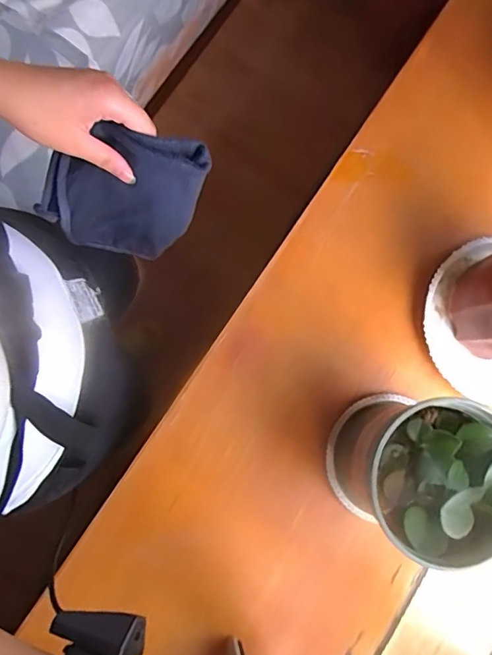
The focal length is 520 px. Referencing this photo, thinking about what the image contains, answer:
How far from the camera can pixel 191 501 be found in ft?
2.059

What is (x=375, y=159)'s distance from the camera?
67.8 centimetres

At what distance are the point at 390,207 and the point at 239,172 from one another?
3.051 feet

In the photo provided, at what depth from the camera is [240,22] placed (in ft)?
4.983

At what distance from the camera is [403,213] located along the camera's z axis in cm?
67.6

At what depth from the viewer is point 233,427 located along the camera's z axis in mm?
644

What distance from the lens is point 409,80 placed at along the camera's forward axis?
69.9 centimetres

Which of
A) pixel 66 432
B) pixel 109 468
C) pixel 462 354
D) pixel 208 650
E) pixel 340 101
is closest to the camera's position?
pixel 66 432

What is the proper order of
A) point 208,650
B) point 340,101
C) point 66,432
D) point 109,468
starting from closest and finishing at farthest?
point 66,432 < point 208,650 < point 109,468 < point 340,101

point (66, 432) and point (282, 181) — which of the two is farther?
point (282, 181)

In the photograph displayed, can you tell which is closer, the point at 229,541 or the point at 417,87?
the point at 229,541

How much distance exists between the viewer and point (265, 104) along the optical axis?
1514mm

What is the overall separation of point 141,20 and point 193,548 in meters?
0.970

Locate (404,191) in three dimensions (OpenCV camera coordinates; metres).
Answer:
(0.207, -0.178, 0.675)

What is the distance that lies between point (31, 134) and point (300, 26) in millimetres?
1373

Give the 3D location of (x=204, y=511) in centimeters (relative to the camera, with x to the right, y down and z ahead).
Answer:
(-5.1, 22.2, 62.6)

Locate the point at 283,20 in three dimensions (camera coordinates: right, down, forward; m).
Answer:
(0.109, -0.903, 1.517)

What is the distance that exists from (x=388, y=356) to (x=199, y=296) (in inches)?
29.96

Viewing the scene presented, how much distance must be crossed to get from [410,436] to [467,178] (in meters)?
0.407

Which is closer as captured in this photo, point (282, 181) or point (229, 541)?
point (229, 541)

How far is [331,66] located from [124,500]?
1.377 m

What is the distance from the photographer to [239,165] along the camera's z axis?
5.029ft

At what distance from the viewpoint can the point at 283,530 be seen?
0.622 meters
